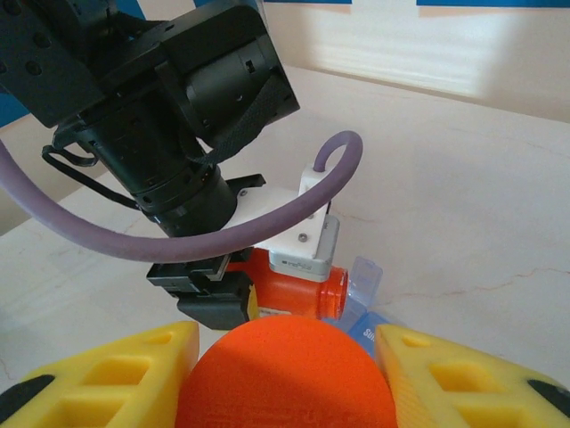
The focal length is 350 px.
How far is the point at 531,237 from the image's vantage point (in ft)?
1.12

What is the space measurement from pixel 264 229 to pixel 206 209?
0.386 feet

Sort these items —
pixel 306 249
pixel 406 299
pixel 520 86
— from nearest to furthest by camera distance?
pixel 306 249 < pixel 406 299 < pixel 520 86

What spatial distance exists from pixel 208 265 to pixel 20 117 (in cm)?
57.1

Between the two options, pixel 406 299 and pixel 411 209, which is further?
pixel 411 209

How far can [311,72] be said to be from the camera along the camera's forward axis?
2.441 feet

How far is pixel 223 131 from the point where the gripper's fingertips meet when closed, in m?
0.14

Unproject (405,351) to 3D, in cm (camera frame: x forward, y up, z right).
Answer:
(7.4, -2.9, 2.6)

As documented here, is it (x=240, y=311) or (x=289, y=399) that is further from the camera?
(x=240, y=311)

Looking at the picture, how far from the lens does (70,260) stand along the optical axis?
489 millimetres

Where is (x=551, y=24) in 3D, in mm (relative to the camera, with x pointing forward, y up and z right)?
(416, 227, 321)

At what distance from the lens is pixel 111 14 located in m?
0.18

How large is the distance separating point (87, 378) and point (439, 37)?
1.998 ft

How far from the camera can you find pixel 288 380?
7.6 centimetres

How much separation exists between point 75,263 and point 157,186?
0.35 m

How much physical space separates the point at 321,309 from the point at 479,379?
0.686 feet

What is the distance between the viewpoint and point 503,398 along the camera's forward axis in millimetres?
59

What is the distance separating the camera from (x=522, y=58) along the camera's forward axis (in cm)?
45.7

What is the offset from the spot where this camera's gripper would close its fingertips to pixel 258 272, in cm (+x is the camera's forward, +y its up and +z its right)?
(17.8, -1.2, -2.0)

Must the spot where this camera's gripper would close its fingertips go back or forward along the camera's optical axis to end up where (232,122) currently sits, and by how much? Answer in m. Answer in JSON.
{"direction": "forward", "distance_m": 0.104}

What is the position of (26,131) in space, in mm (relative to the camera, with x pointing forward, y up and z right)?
(602, 143, -446)

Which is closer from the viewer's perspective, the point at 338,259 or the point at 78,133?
the point at 78,133

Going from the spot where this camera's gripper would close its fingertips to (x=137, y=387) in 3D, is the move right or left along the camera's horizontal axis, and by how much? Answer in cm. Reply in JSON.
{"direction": "left", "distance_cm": 2.7}

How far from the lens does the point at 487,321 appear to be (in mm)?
297

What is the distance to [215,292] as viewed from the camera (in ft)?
0.80

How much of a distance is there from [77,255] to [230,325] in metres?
0.34

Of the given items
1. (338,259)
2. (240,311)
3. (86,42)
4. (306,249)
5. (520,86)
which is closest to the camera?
(86,42)
